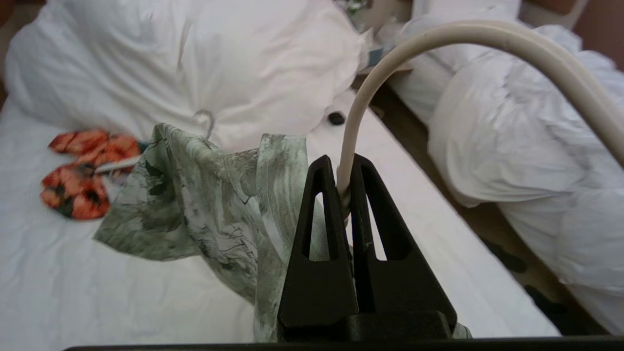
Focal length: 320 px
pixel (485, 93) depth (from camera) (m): 1.241
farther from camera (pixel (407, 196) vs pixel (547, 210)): pixel (547, 210)
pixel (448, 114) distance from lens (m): 1.329
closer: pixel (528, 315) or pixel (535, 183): pixel (528, 315)
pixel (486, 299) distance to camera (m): 0.699
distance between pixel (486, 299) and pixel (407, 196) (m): 0.318
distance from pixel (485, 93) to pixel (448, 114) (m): 0.155
